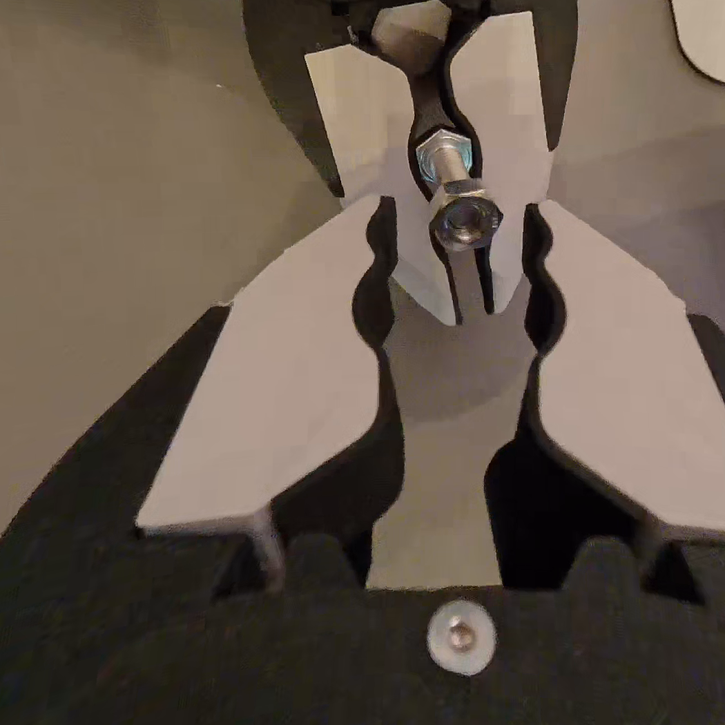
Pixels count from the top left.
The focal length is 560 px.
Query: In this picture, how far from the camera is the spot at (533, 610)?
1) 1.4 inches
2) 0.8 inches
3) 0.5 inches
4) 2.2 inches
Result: 4
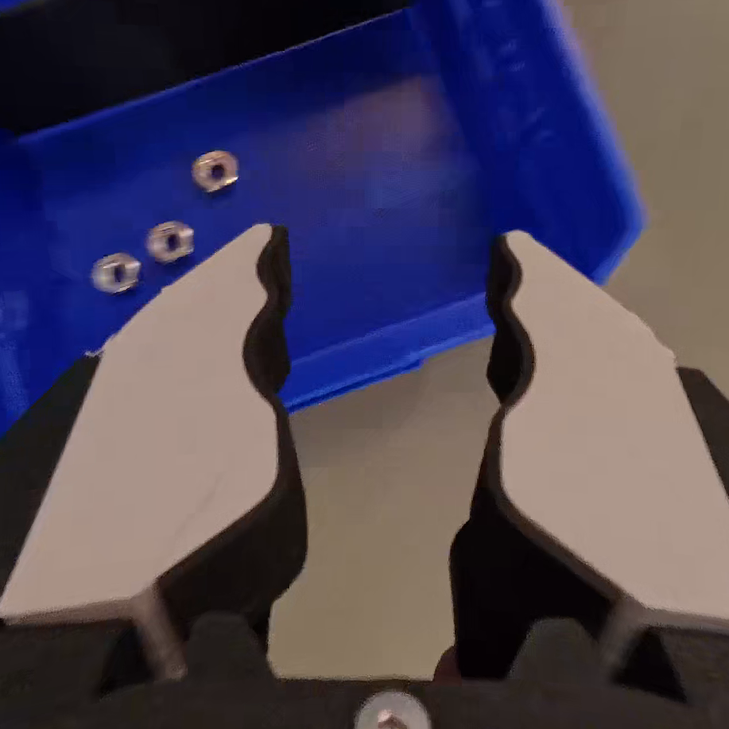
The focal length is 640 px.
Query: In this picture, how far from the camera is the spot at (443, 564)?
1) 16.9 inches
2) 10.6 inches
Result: 2
